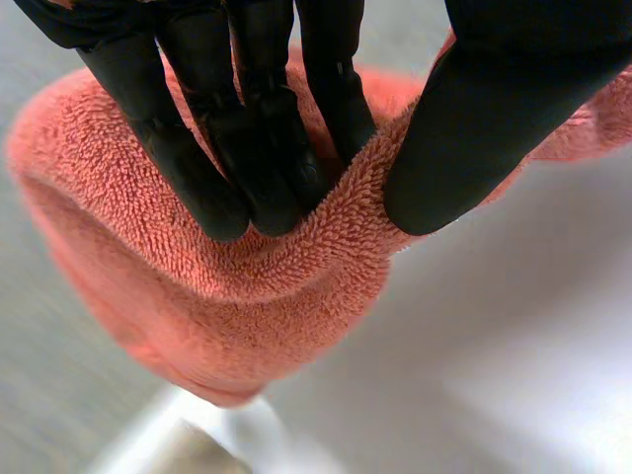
Prompt: Pixel (112, 452) — depth?
Response: 578 mm

Prompt: Pixel (11, 360) — depth?
Response: 520 mm

Prompt: Pixel (95, 438) — depth?
Response: 574 mm

Prompt: Pixel (37, 303) — depth?
Response: 524 mm

Prompt: Pixel (50, 429) — depth?
Response: 549 mm

Prompt: Pixel (9, 355) — depth?
Response: 518 mm

